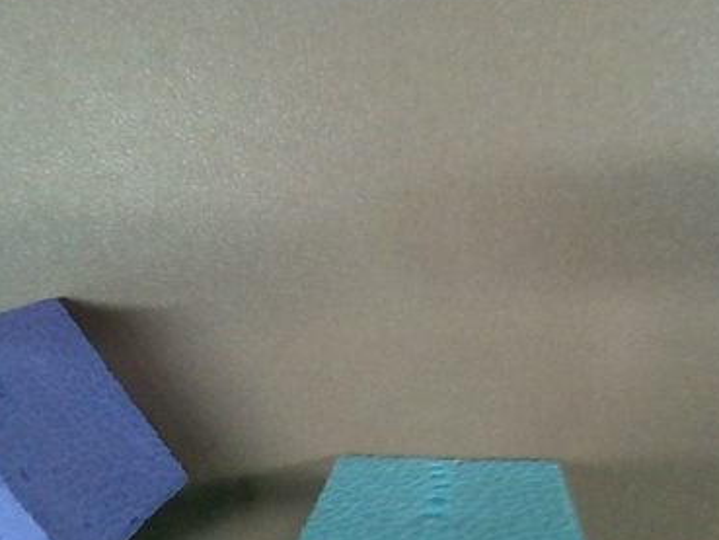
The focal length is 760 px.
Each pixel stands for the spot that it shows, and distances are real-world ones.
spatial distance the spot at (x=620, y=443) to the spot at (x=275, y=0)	14 centimeters.
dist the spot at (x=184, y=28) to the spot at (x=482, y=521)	14 centimeters.
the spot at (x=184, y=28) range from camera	19 centimeters.
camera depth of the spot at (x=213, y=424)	20 centimeters.
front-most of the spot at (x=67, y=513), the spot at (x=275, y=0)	The spot at (x=67, y=513).
